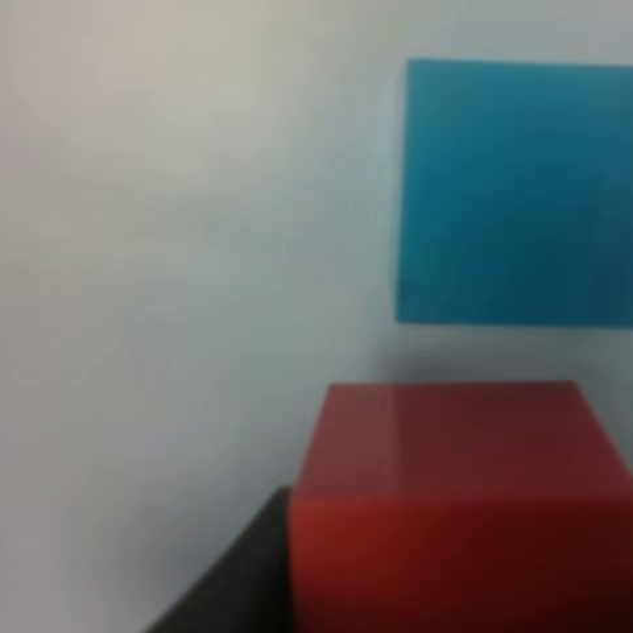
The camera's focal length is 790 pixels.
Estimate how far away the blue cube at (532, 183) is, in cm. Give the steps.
Real span ~ 4.0 cm
Edges: (527, 324), (537, 65)
Apparent span = sqrt((537 - 527)**2 + (324 - 65)**2) = 259 px
Distance = focal length * real span / apparent span = 790 * 4.0 / 259 = 12.2 cm
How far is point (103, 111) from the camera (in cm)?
15.2
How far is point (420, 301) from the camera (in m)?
0.130
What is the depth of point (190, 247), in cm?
15.9
